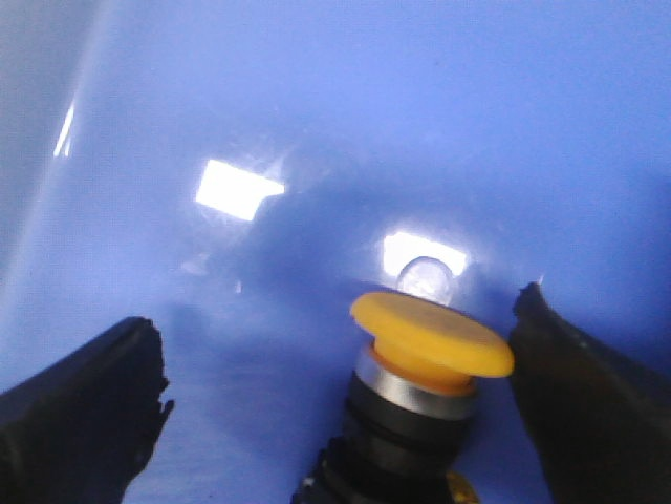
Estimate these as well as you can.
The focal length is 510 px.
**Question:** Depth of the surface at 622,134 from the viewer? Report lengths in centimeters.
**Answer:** 13.7

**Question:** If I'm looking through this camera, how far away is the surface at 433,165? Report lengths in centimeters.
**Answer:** 13.8

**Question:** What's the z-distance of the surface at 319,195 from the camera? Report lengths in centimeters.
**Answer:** 13.8

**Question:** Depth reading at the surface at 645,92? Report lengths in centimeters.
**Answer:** 13.7

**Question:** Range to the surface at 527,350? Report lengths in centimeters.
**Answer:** 10.0

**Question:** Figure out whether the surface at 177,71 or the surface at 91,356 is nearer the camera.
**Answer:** surface at 91,356

